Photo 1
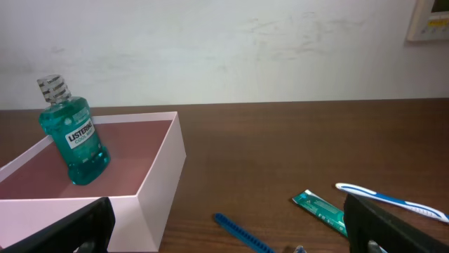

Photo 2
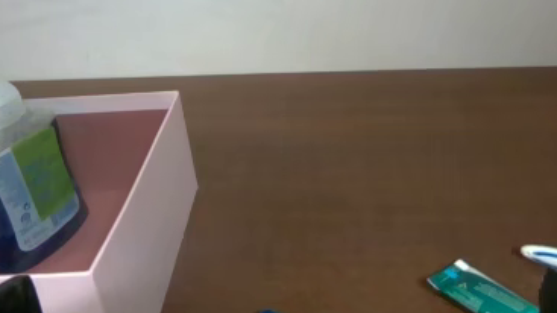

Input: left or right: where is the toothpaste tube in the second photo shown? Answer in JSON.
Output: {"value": "right"}
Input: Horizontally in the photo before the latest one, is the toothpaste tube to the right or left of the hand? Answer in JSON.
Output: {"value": "right"}
